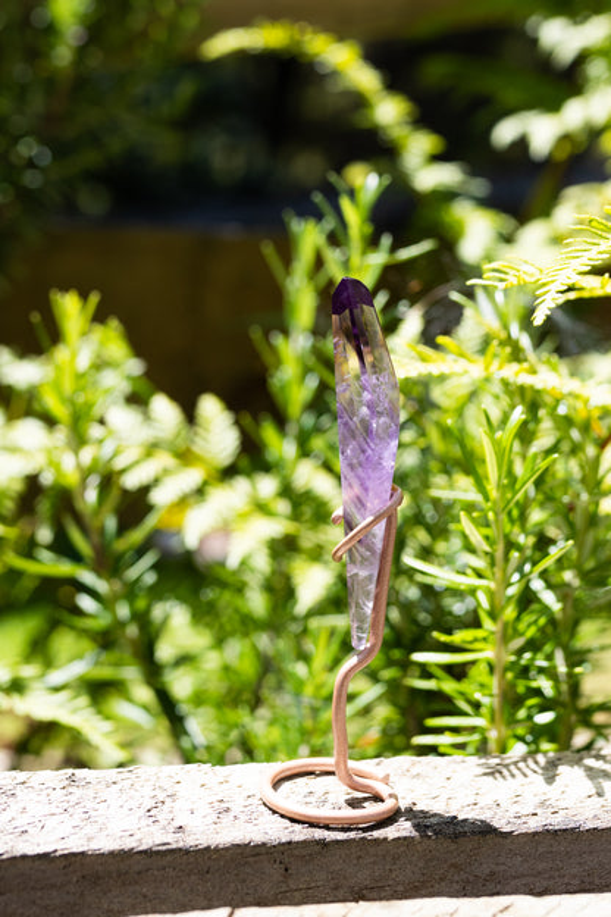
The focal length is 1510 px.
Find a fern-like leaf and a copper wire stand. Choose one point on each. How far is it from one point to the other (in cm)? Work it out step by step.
Fern-like leaf: at (215, 432), depth ≈ 77.9 cm
Copper wire stand: at (340, 703), depth ≈ 52.9 cm
Difference across the image ≈ 11.5 cm
Depth difference = 77.9 − 52.9 = 25.0 cm
Straight-line distance = √(difference across the image² + depth difference²) = √(11.5² + 25.0²) = 27.5 cm
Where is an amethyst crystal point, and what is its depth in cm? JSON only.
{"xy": [364, 437], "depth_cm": 50.6}
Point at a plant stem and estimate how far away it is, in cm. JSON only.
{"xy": [500, 635], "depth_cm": 56.4}
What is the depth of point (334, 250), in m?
0.711
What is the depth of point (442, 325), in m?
0.769
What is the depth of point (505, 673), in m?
0.573
